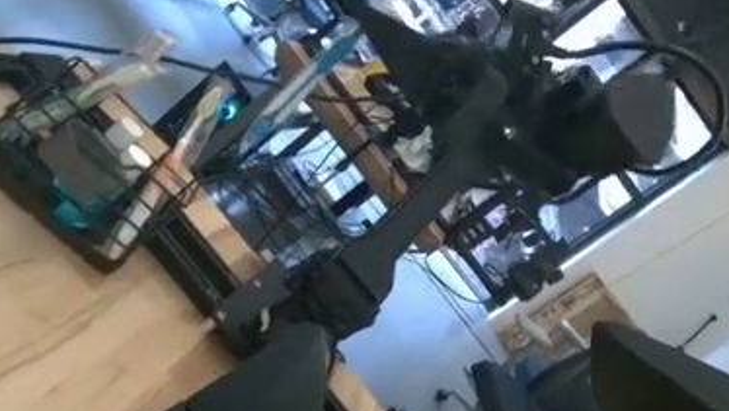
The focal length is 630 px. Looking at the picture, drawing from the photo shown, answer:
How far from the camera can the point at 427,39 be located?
448mm

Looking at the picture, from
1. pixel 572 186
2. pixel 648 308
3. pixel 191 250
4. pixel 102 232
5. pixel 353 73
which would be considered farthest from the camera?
pixel 648 308

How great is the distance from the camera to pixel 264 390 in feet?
0.26

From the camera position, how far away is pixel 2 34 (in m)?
2.31

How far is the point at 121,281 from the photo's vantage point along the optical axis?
588 mm

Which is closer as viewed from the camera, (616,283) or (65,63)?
(65,63)

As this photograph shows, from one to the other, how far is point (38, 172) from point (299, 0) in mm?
4198

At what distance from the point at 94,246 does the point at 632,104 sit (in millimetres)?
448

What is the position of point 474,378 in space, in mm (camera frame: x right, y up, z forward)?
(476, -746, 2660)

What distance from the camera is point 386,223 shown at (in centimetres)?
65.3

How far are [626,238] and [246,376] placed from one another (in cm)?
473.7

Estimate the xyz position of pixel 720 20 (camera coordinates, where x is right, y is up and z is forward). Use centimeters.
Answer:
(247.4, 128.8, 425.6)

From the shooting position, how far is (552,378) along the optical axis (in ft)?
9.09

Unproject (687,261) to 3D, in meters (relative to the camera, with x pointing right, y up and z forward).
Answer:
(2.277, -0.398, 4.283)

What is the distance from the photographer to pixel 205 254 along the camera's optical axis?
702mm

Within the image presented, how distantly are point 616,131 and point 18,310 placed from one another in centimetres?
44.2

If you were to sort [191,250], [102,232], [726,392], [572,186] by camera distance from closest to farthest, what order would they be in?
1. [726,392]
2. [572,186]
3. [102,232]
4. [191,250]

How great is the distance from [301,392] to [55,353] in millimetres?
449

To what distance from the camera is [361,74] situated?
242.3 cm

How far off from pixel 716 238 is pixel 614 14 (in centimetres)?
173.8

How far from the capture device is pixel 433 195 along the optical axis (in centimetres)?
67.4

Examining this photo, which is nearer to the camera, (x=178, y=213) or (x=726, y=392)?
(x=726, y=392)
